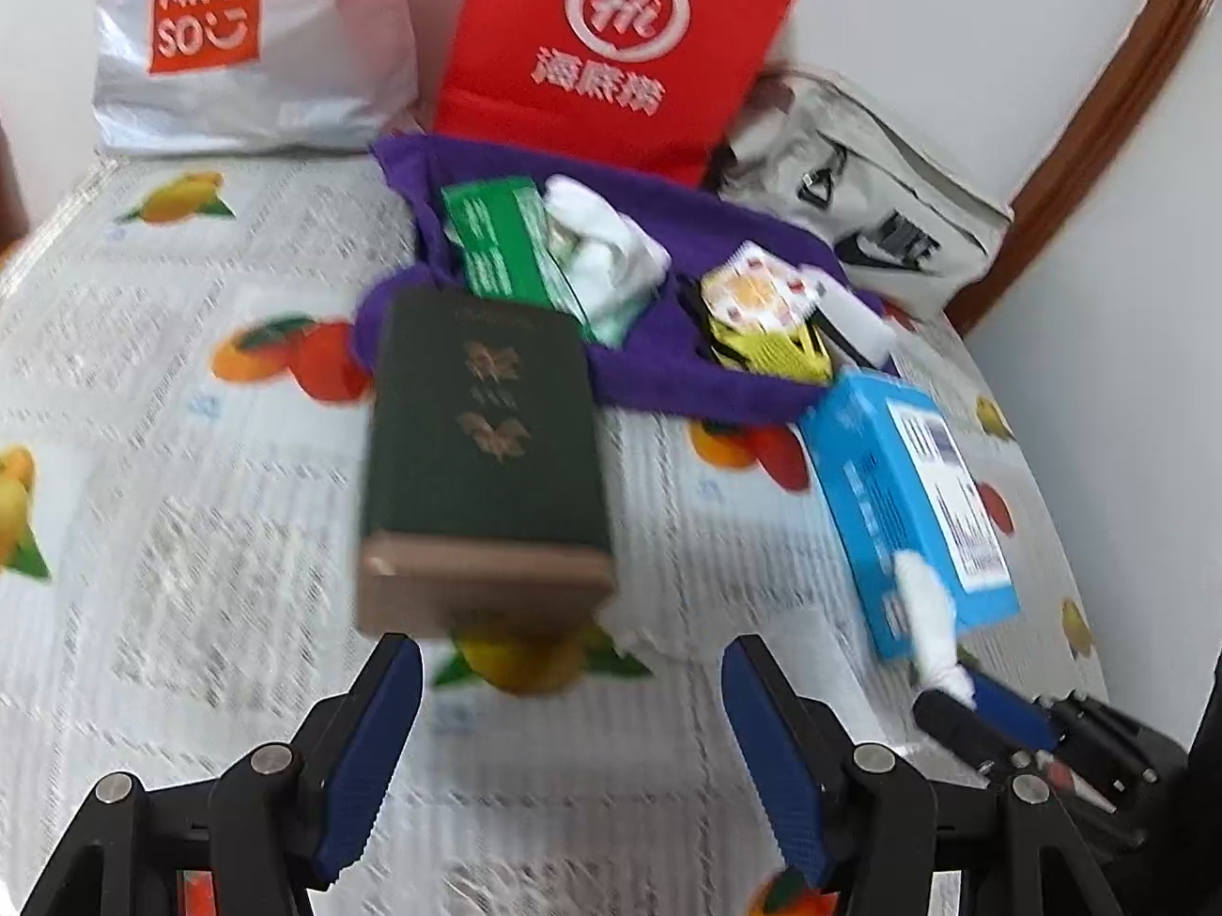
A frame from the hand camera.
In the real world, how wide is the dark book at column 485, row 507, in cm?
7.4 cm

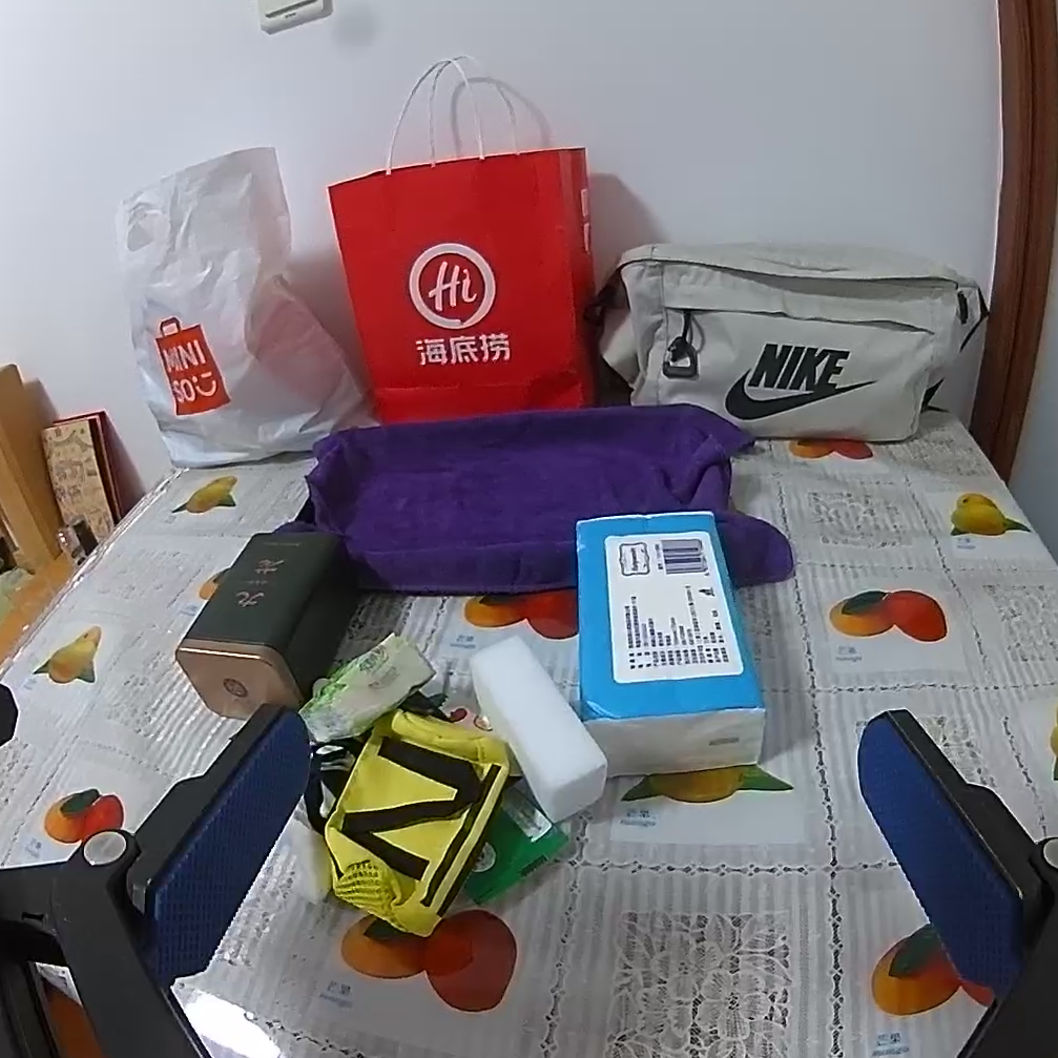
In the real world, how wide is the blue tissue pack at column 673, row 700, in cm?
8.7 cm

